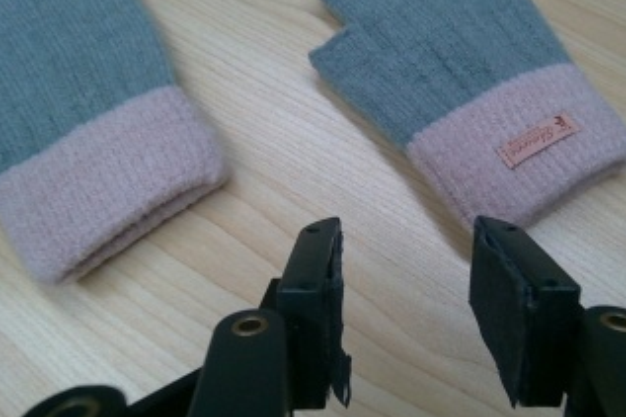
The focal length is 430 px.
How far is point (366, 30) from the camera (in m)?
0.193
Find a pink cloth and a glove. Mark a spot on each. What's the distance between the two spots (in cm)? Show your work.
Pink cloth: pixel (76, 202), depth ~ 16.5 cm
Glove: pixel (445, 60), depth ~ 18.6 cm
Difference across the image ~ 15.9 cm
Depth difference = 18.6 - 16.5 = 2.1 cm
Distance = sqrt(difference across the image**2 + depth difference**2) = sqrt(15.9**2 + 2.1**2) = 16.0 cm
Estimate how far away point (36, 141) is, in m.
0.177
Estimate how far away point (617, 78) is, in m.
0.196
